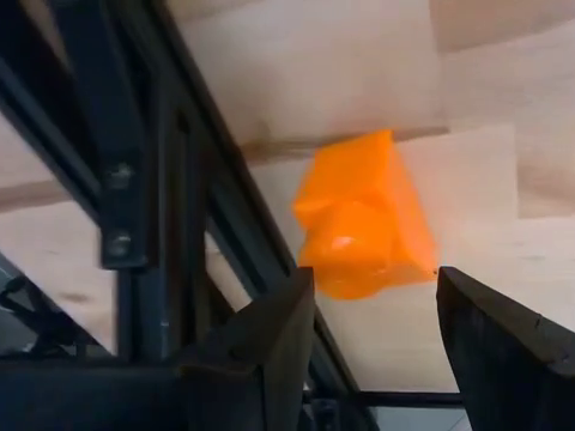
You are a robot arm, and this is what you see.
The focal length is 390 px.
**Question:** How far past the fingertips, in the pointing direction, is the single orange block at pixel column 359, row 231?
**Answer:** 0.8 centimetres

